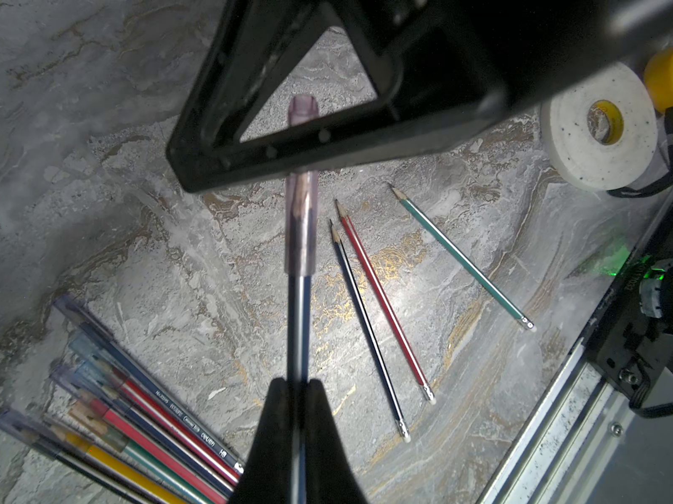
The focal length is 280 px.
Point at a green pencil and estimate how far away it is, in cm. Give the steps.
Location: (404, 198)
Edges: (388, 184), (534, 331)
Size in pixels = √((534 − 388)² + (331 − 184)²) = 207 px
Actual size ≈ 18.6 cm
Distance from the camera = focal length × actual size ÷ size in pixels = 280 × 18.6 ÷ 207 = 25.2 cm
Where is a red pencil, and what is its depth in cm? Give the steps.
Location: (342, 211)
Edges: (335, 200), (432, 403)
Size in pixels = √((432 − 335)² + (403 − 200)²) = 225 px
Actual size ≈ 18.3 cm
Distance from the camera = focal length × actual size ÷ size in pixels = 280 × 18.3 ÷ 225 = 22.8 cm
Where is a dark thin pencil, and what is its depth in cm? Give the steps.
Location: (336, 237)
Edges: (329, 221), (407, 441)
Size in pixels = √((407 − 329)² + (441 − 221)²) = 233 px
Actual size ≈ 18.7 cm
Distance from the camera = focal length × actual size ÷ size in pixels = 280 × 18.7 ÷ 233 = 22.5 cm
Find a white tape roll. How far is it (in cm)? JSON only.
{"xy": [600, 166], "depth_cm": 26.8}
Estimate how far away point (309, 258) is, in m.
0.087
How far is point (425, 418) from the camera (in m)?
0.246
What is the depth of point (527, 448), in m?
0.260
